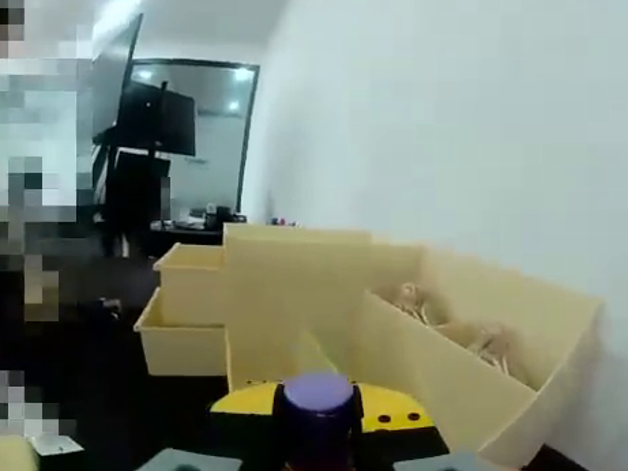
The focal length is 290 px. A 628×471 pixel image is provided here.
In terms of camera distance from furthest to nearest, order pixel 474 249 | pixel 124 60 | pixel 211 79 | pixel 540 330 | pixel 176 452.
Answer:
pixel 211 79 → pixel 124 60 → pixel 474 249 → pixel 540 330 → pixel 176 452

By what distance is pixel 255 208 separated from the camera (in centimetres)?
179.0

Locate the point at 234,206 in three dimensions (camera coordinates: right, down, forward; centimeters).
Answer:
(-74.5, -28.1, 265.5)

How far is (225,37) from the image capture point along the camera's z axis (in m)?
2.084

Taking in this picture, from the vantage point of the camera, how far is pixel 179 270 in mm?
240

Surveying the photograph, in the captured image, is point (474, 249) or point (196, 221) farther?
point (196, 221)

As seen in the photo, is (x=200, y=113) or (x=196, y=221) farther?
(x=200, y=113)

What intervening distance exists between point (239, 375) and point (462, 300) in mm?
228

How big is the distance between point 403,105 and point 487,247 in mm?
259

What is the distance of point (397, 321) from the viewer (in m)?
0.227

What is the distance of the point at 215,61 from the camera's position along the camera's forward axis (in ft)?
7.850

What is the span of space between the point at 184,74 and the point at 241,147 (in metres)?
1.023

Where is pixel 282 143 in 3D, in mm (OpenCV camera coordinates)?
(-133, -390, 1177)

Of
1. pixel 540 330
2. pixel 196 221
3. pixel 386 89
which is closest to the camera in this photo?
pixel 540 330

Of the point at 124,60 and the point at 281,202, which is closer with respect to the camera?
the point at 124,60

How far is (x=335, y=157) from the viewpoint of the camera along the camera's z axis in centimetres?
64.3

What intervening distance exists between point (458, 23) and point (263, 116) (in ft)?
5.703

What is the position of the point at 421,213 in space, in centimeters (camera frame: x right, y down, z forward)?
(13.9, -3.0, 35.6)

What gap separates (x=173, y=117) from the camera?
124.4 centimetres

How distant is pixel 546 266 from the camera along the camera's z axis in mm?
183

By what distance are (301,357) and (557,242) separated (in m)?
0.249

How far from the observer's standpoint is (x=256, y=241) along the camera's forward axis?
10.15 inches

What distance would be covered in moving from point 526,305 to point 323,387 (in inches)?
6.35
